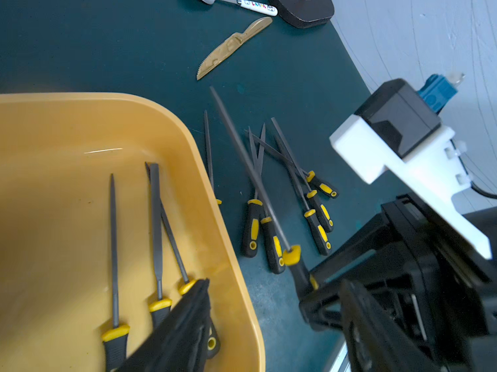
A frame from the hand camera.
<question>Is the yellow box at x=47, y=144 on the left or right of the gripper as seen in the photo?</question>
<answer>left</answer>
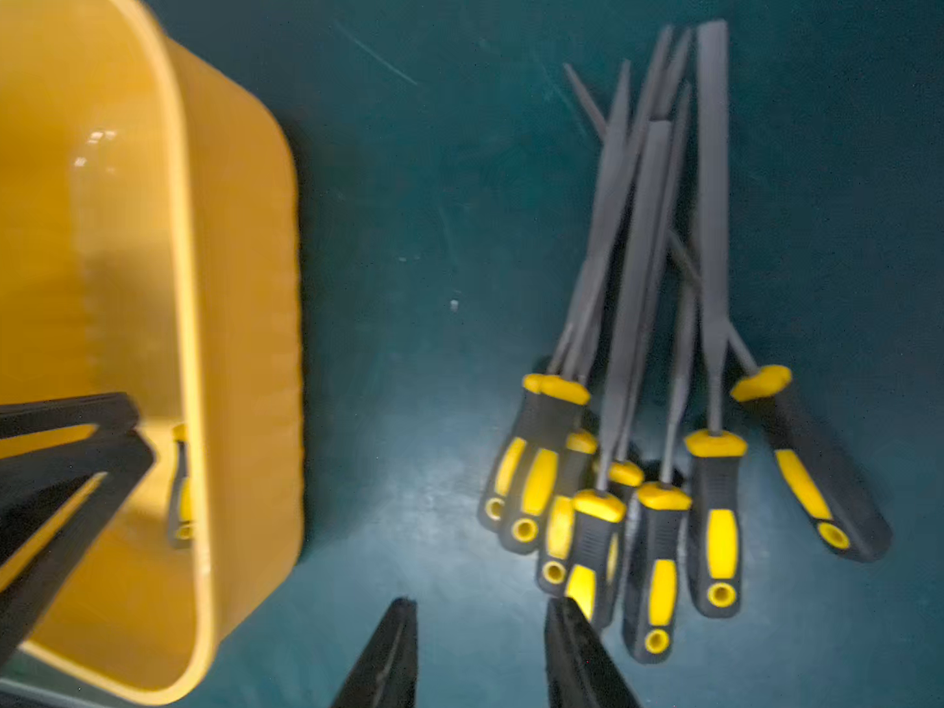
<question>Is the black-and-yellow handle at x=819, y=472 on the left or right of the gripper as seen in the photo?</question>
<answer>right</answer>
